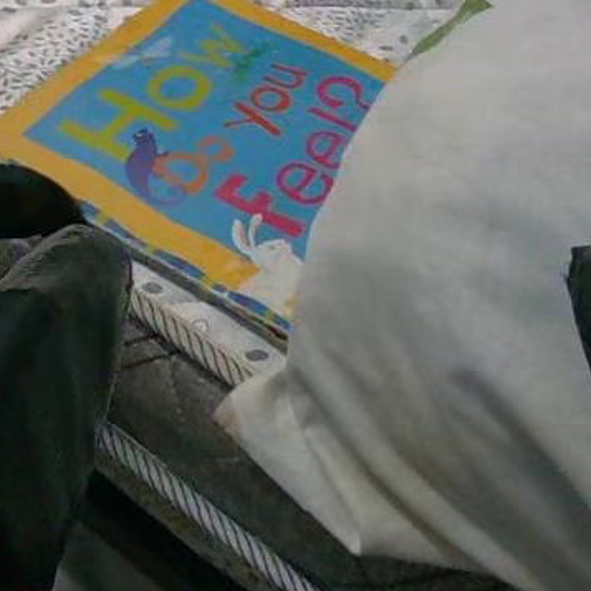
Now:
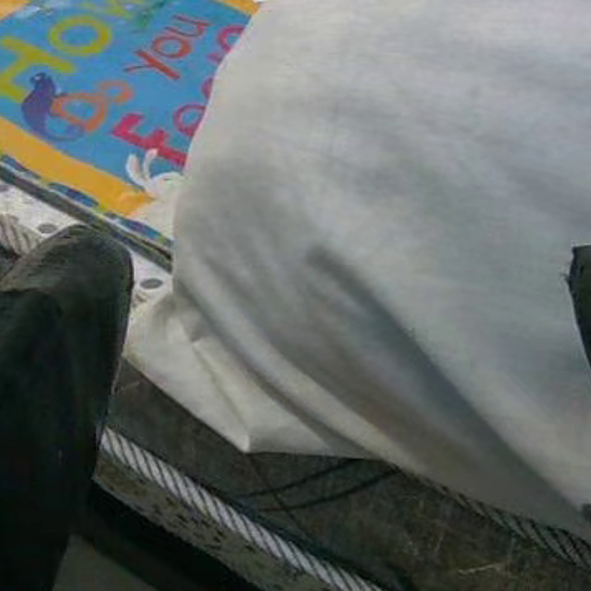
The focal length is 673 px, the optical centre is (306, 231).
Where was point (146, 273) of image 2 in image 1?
[251, 345]
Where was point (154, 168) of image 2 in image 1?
[259, 235]
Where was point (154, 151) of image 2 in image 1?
[259, 216]
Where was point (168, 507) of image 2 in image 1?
[242, 566]
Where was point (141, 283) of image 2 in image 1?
[245, 354]
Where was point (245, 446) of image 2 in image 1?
[356, 547]
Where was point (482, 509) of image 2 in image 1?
out of view
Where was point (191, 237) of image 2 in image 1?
[311, 325]
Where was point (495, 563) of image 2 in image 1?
out of view
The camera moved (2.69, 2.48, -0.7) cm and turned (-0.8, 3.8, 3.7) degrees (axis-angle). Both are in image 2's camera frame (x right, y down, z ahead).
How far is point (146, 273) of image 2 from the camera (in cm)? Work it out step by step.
In image 1: (251, 345)
Lens distortion: small
Corrected for the turn = (251, 345) rotated by (0.8, -3.8, -3.7) degrees = (213, 341)
Parallax in y = 341 - 273 = 68 px
Pixels from centre = 341 - 231 = 110 px
Depth = (focal length · move down - pixels from centre · move ahead) / parallax = (673 · 2.48 - 110 · (-0.7)) / 68 = (1669.04 - (-77)) / 68 = 1746.04 / 68 = 25.7 cm
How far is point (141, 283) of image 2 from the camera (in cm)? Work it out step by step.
In image 1: (245, 354)
Lens distortion: small
Corrected for the turn = (245, 354) rotated by (0.8, -3.8, -3.7) degrees = (208, 350)
Parallax in x = 208 - 141 = 67 px
Pixels from centre = 208 - 306 = -98 px
Depth = (focal length · move right - pixels from centre · move ahead) / parallax = (673 · 2.69 - (-98) · (-0.7)) / 67 = (1810.37 - 68.6) / 67 = 1741.77 / 67 = 26.0 cm
